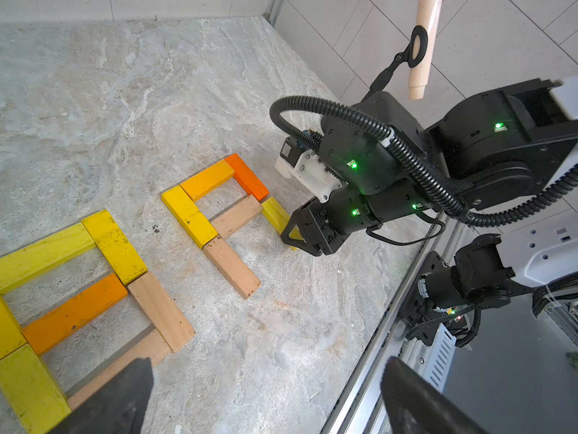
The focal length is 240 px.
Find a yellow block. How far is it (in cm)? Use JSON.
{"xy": [34, 395], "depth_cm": 21.0}
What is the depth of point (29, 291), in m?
0.249
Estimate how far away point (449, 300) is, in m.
0.409
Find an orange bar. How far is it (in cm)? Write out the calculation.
Location: (49, 330)
Edge pixels: (67, 301), (83, 326)
Apparent span = √((83 − 67)² + (326 − 301)²) = 30 px
Physical span ≈ 2.9 cm
Depth = focal length × physical span ÷ apparent span = 240 × 2.9 ÷ 30 = 23.2 cm
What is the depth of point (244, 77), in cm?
53.9
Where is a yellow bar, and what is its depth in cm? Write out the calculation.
Location: (44, 255)
Edge pixels: (32, 243), (46, 272)
Apparent span = √((46 − 32)² + (272 − 243)²) = 32 px
Physical span ≈ 3.3 cm
Depth = focal length × physical span ÷ apparent span = 240 × 3.3 ÷ 32 = 24.8 cm
